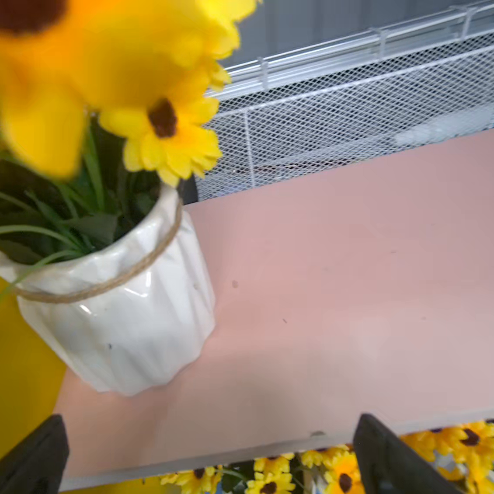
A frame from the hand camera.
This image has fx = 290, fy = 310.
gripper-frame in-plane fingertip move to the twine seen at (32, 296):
left: 69 millimeters, up: 25 millimeters
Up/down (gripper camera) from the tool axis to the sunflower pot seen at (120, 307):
up
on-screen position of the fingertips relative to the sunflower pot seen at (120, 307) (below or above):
below
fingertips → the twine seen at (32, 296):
81 millimeters
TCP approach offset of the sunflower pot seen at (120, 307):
34 millimeters
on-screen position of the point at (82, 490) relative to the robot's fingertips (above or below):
below
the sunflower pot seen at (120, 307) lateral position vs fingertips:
left: 35 millimeters
